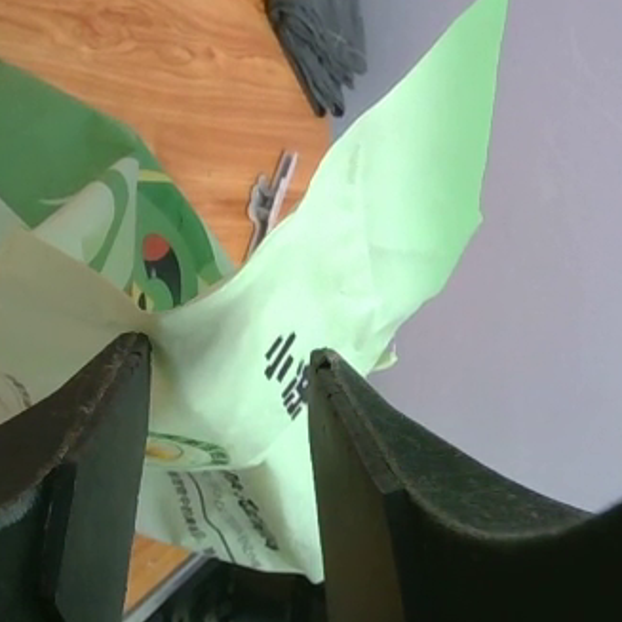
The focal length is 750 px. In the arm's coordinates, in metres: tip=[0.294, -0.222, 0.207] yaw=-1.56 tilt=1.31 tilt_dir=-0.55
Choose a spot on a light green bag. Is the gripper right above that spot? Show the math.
Light green bag: pixel (10, 170)
Spot straight below the gripper: (176, 357)
Error right in the picture ≈ 0.032 m (measured in the arm's xy plane; from this camera angle, the point appears left of the landing spot)
Error up in the picture ≈ 0.052 m
Picture right, in the arm's axes = (cos(yaw), sin(yaw)) = (cos(-1.56), sin(-1.56)) = (0.011, -1.000)
Picture up, in the arm's axes = (-sin(yaw), cos(yaw)) = (1.000, 0.011)
Move = error right * picture right + error up * picture up = 0.032 * (0.011, -1.000) + 0.052 * (1.000, 0.011) = (0.052, -0.031) m
Target = tip + move = (0.294, -0.222) + (0.052, -0.031) = (0.346, -0.253) m
Distance to move = sqrt(0.052^2 + (-0.031)^2) = 0.061 m
Lined up (within 0.02 m)? 0.061 >= 0.02, so no
